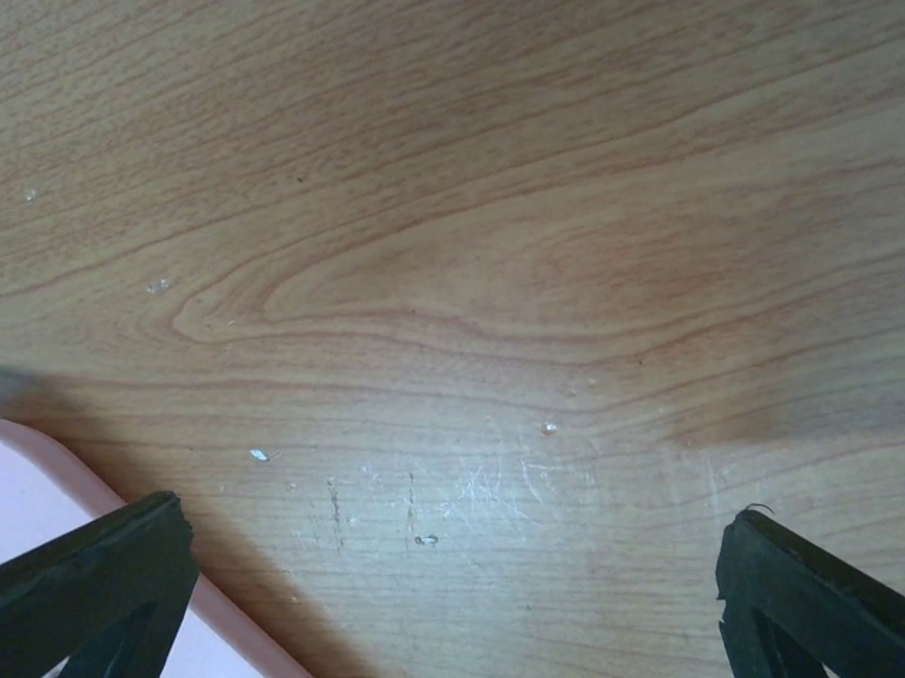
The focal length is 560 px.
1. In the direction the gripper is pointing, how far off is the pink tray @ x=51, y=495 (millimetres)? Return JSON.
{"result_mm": 37}
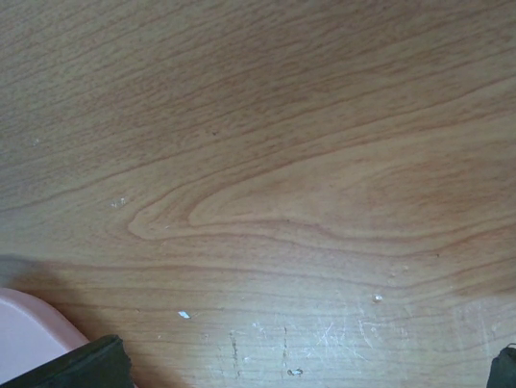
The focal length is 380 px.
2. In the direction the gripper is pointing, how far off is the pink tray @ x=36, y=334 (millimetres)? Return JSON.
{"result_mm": 41}
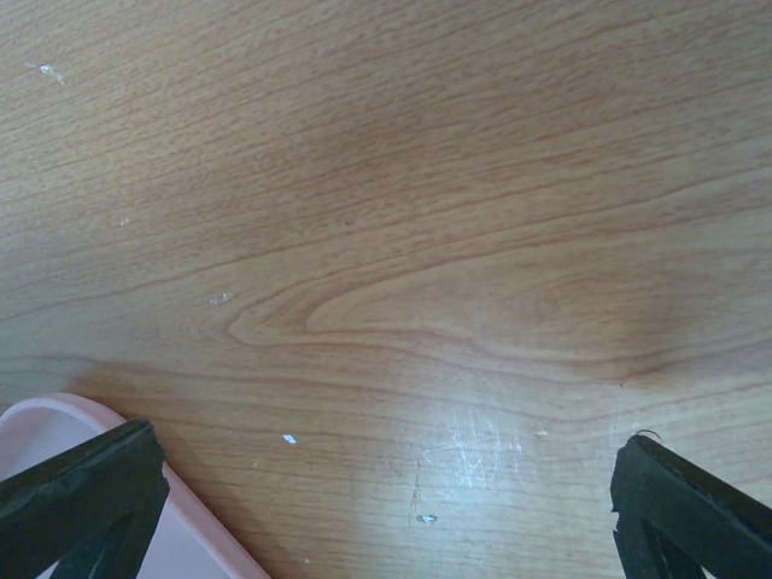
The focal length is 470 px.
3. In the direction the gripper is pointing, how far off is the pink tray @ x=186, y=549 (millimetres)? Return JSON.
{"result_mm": 39}
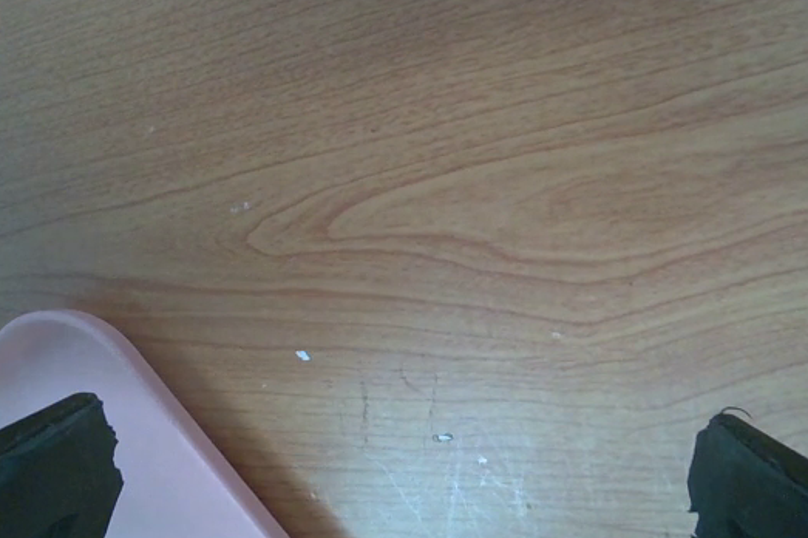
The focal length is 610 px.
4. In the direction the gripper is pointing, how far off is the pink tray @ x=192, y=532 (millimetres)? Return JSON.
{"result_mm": 64}
